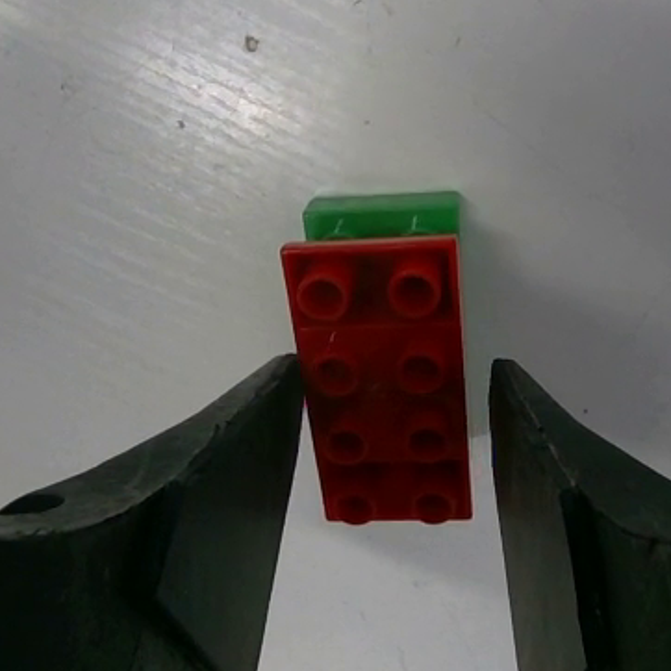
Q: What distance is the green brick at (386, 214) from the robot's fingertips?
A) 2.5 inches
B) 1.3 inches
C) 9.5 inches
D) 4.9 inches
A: B)
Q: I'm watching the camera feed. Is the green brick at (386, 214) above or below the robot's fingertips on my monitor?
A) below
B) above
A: B)
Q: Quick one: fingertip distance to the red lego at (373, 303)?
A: 0.9 inches
